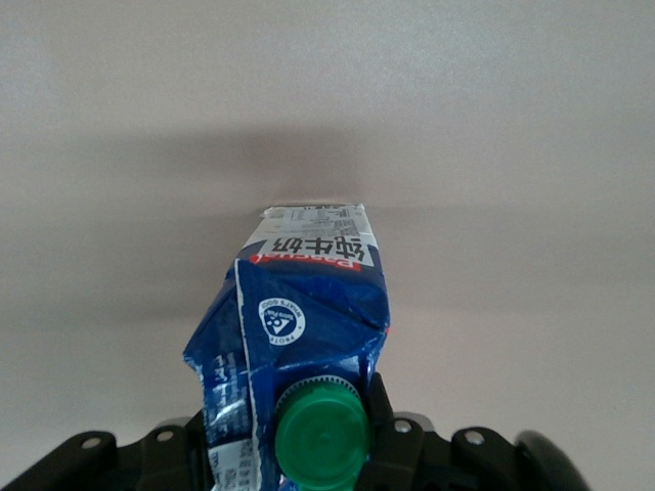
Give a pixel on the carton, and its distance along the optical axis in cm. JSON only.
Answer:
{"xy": [308, 308], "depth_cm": 14.0}

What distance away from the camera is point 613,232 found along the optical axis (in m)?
0.302

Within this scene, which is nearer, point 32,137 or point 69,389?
point 32,137

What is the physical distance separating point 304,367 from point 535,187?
0.242 metres

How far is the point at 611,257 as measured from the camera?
0.309 m

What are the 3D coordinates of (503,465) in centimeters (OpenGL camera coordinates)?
(4.2, -5.3, -9.5)

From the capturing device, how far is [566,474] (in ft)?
0.289

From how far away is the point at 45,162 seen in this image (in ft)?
0.931

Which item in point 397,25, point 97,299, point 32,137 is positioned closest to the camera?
point 397,25

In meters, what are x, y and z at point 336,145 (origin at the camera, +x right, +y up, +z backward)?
(0.004, 0.072, -0.280)

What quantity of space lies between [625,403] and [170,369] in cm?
41.4

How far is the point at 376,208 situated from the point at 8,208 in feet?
0.907

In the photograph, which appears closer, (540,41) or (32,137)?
(540,41)

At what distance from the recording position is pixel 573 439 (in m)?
0.375

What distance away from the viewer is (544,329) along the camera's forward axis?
0.333 metres

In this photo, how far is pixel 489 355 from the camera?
34.1 centimetres

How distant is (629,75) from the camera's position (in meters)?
0.263

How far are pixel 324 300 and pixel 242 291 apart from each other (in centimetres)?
3.0
